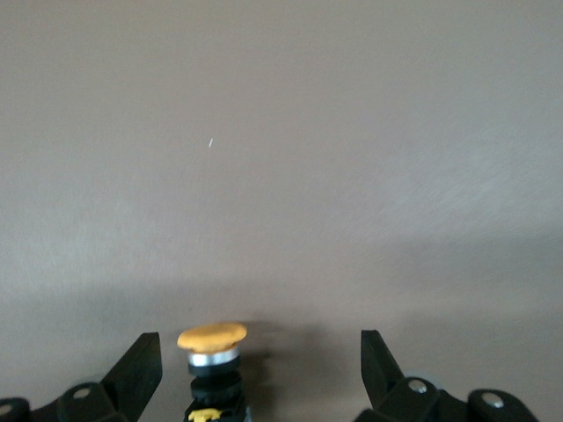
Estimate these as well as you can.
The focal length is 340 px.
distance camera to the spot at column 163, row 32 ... 9 inches
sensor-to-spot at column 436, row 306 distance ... 8 inches
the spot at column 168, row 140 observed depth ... 9 inches
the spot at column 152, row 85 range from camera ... 9 inches
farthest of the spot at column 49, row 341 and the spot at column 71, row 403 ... the spot at column 49, row 341
